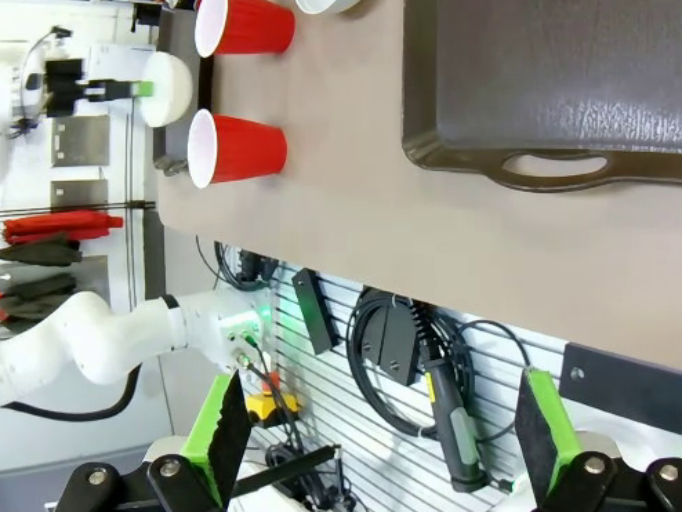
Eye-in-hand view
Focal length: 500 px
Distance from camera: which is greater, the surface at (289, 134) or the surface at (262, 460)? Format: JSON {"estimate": "surface at (262, 460)"}
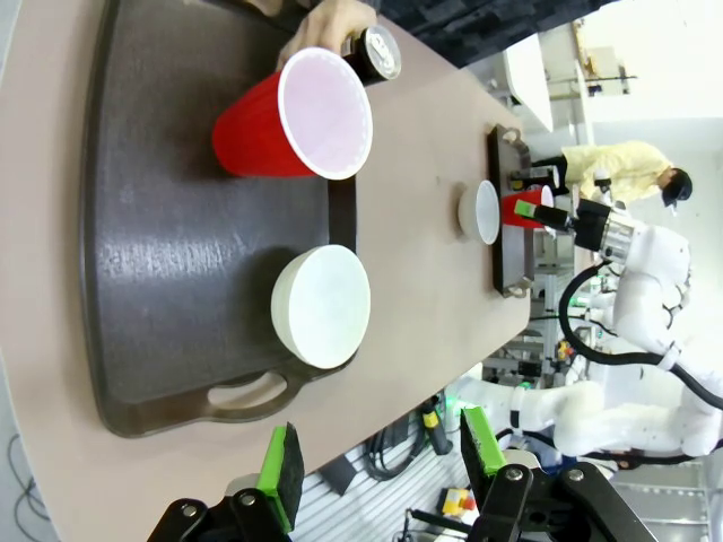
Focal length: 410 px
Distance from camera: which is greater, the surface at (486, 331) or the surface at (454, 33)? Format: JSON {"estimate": "surface at (486, 331)"}
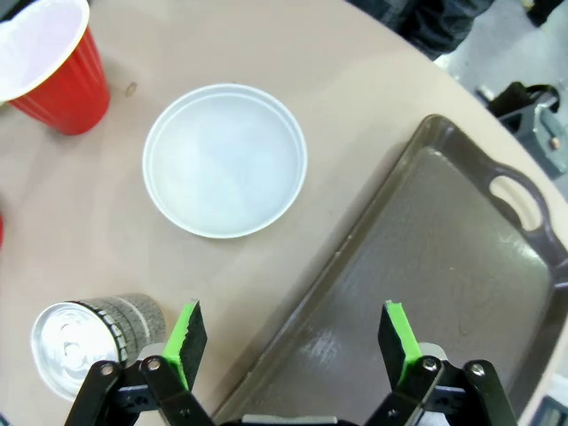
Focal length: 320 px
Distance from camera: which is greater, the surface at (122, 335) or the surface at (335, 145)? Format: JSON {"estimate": "surface at (335, 145)"}
